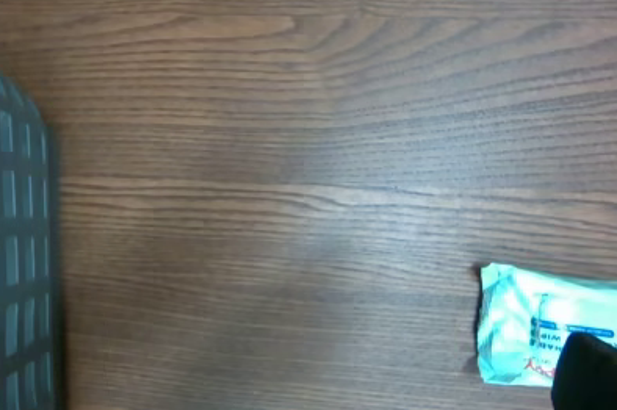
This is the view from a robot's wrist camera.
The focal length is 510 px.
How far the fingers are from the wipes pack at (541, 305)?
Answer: 11.2 in.
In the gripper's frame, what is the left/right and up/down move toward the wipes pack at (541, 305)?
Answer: Right 7.0 in and down 5.3 in.
